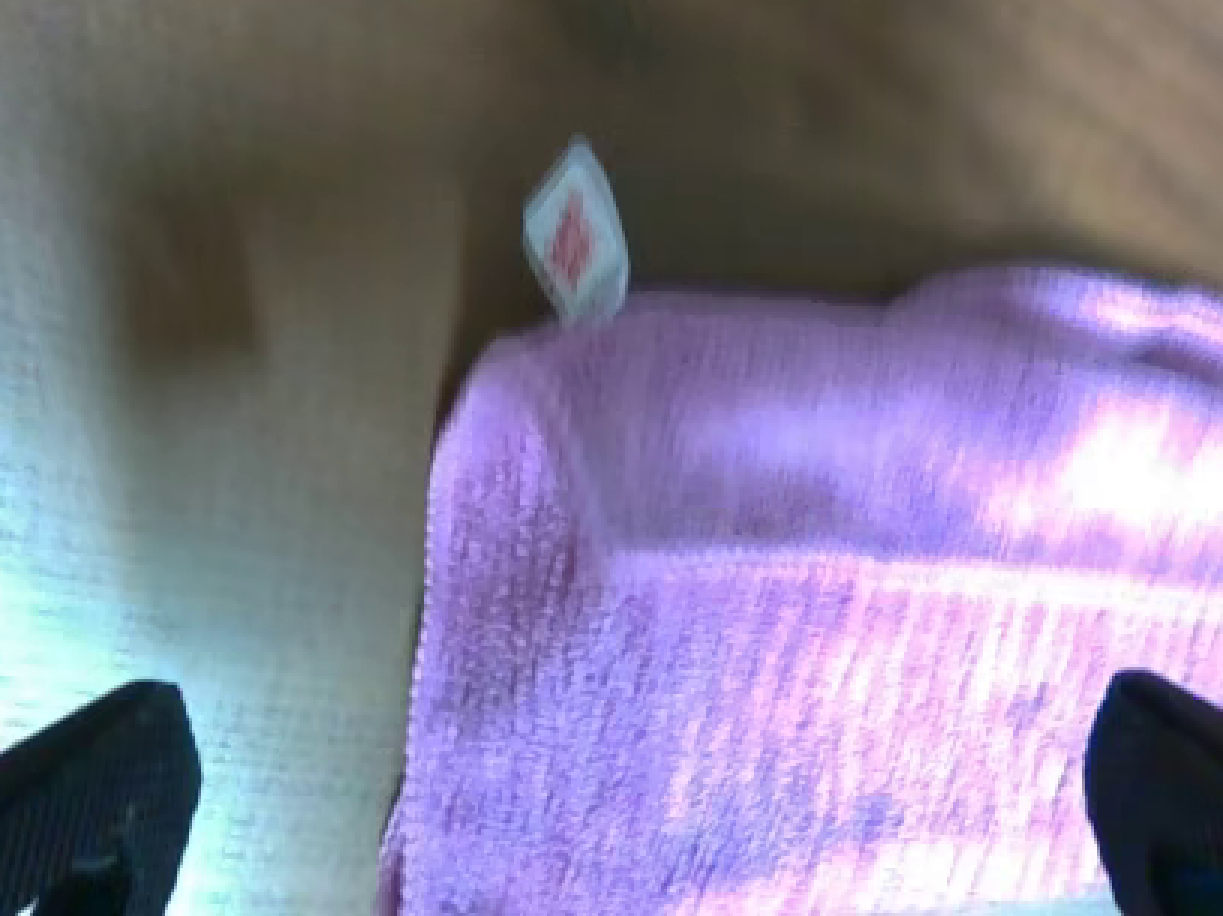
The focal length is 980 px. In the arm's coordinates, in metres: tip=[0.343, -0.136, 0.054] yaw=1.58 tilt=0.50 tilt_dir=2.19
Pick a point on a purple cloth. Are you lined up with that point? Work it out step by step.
Purple cloth: pixel (827, 527)
Going straight down, the gripper lands at: (466, 544)
Error right in the picture ~ 0.058 m
Error up in the picture ~ -0.002 m
Picture right, in the arm's axes = (cos(yaw), sin(yaw)) = (cos(1.58), sin(1.58)) = (-0.009, 1.000)
Picture up, in the arm's axes = (-sin(yaw), cos(yaw)) = (-1.000, -0.009)
Move = error right * picture right + error up * picture up = 0.058 * (-0.009, 1.000) + (-0.002) * (-1.000, -0.009) = (0.001, 0.058) m
Target = tip + move = (0.343, -0.136) + (0.001, 0.058) = (0.344, -0.078) m
Distance to move = sqrt(0.001**2 + 0.058**2) = 0.058 m
Lined up (within 0.02 m)? 0.058 >= 0.02, so no
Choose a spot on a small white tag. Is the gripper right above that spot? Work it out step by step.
Small white tag: pixel (572, 226)
Going straight down, the gripper lands at: (466, 544)
Error right in the picture ~ 0.019 m
Error up in the picture ~ 0.046 m
Picture right, in the arm's axes = (cos(yaw), sin(yaw)) = (cos(1.58), sin(1.58)) = (-0.009, 1.000)
Picture up, in the arm's axes = (-sin(yaw), cos(yaw)) = (-1.000, -0.009)
Move = error right * picture right + error up * picture up = 0.019 * (-0.009, 1.000) + 0.046 * (-1.000, -0.009) = (-0.046, 0.019) m
Target = tip + move = (0.343, -0.136) + (-0.046, 0.019) = (0.297, -0.117) m
Distance to move = sqrt((-0.046)**2 + 0.019**2) = 0.050 m
Lined up (within 0.02 m)? 0.050 >= 0.02, so no
